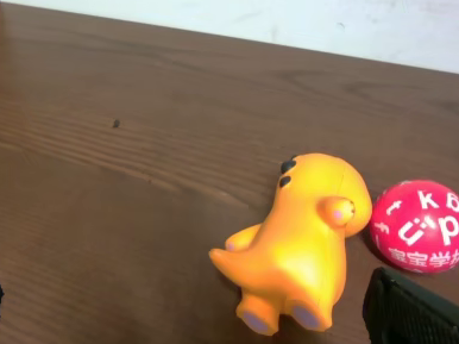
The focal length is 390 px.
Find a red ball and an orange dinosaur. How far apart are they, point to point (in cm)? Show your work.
Red ball: at (422, 221), depth ≈ 24.5 cm
Orange dinosaur: at (282, 260), depth ≈ 21.0 cm
Difference across the image ≈ 10.1 cm
Depth difference = 24.5 − 21.0 = 3.5 cm
Straight-line distance = √(difference across the image² + depth difference²) = √(10.1² + 3.5²) = 10.7 cm
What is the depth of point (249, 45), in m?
0.581
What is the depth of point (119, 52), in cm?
54.5
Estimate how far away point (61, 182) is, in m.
0.338
